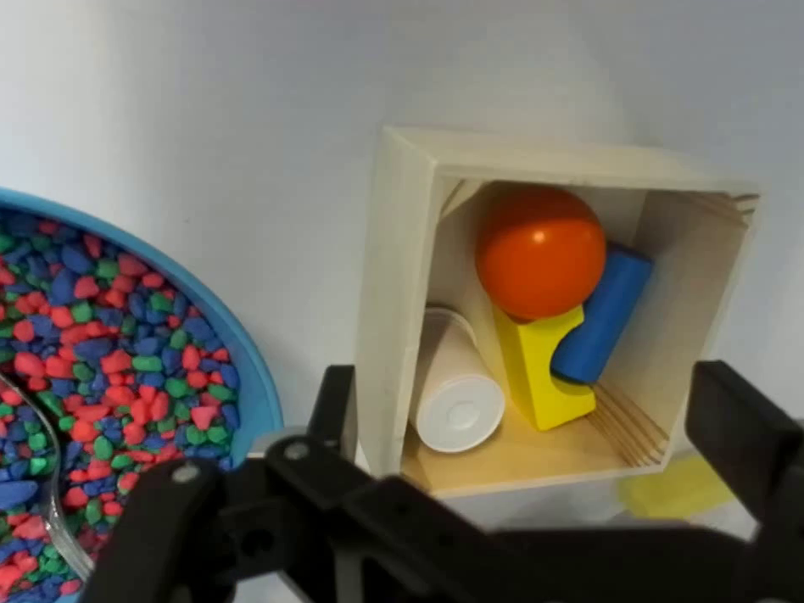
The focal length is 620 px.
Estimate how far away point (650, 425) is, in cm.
27.5
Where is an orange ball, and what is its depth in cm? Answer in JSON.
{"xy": [543, 236], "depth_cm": 23.1}
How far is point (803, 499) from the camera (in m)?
0.09
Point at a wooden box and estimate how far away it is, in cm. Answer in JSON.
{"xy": [674, 210], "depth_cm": 25.9}
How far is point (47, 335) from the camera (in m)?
0.20
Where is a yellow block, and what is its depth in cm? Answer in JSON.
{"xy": [554, 401], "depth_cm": 27.8}
